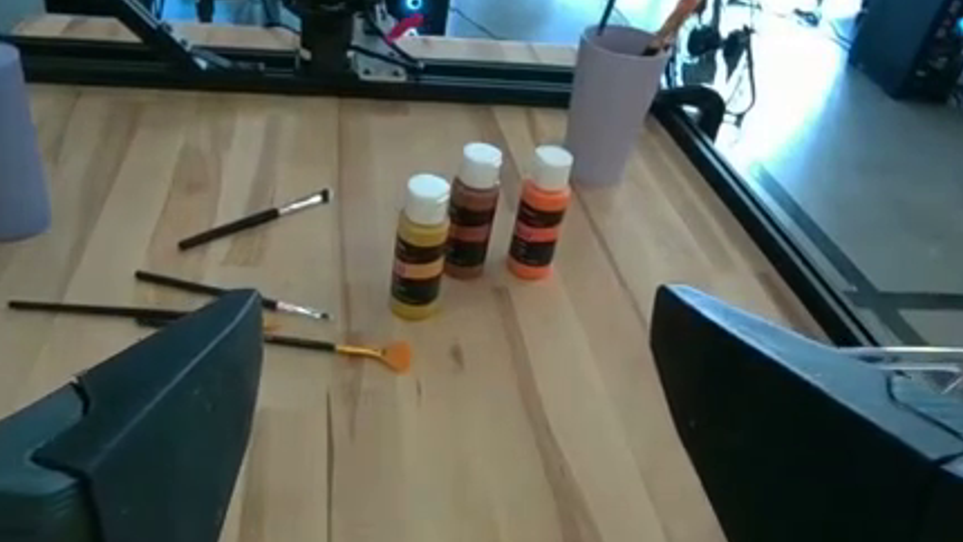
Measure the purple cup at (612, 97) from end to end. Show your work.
Real span ≈ 14.3 cm
Endpoints: (593, 184), (629, 27)
Apparent span = √((629 − 593)² + (184 − 27)²) = 161 px
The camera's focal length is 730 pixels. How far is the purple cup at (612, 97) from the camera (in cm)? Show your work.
Depth = focal length × real span ÷ apparent span = 730 × 14.3 ÷ 161 = 64.8 cm
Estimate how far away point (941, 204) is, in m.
2.403
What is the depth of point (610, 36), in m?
0.643
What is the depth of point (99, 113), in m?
0.694
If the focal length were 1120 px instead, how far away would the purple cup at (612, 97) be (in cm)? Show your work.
Depth = focal length × real span ÷ apparent span = 1120 × 14.3 ÷ 161 = 99.5 cm
